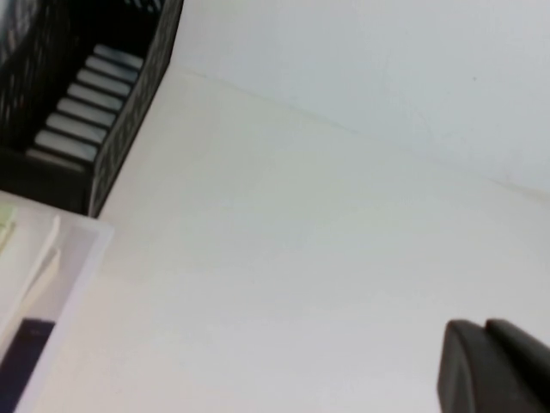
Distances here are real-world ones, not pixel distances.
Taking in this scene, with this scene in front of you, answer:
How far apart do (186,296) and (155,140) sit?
16.7 centimetres

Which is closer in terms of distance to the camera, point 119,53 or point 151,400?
point 151,400

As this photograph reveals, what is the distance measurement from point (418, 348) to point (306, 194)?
0.590 feet

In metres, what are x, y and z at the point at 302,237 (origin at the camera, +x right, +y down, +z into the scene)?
(0.033, 0.024, 0.490)

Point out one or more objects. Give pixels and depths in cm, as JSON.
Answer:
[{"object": "stand", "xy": [130, 104], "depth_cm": 40.0}]

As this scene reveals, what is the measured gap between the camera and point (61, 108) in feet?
1.57

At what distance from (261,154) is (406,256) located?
0.594 ft

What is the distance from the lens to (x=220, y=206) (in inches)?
18.76

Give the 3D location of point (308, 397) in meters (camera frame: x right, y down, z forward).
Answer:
(0.031, 0.142, 0.400)

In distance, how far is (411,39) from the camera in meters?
0.52

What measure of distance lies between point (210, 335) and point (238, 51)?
0.31 meters

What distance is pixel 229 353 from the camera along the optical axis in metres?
0.40

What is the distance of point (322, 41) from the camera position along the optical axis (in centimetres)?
53.6

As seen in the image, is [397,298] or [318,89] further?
[318,89]

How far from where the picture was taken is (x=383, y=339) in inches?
17.99

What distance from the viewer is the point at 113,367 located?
35.9cm

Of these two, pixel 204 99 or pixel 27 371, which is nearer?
pixel 27 371

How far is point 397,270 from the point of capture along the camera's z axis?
51.0cm
